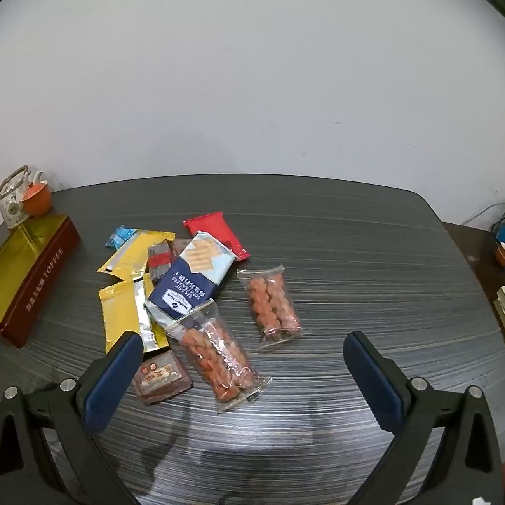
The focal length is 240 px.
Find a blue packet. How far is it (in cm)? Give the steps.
Pixel: (193, 277)
Opposite edges: (170, 267), (209, 298)
Apparent span = sqrt((209 - 170)**2 + (298 - 267)**2) = 50 px
True span ~ 5.3 cm
Depth = focal length * true span / apparent span = 240 * 5.3 / 50 = 25.4 cm
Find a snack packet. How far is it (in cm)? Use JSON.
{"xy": [215, 351], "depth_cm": 20.3}
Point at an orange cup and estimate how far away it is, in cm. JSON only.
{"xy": [42, 207], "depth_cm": 42.8}
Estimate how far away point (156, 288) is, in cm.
22.8
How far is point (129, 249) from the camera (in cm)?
30.5
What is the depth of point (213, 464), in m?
0.15
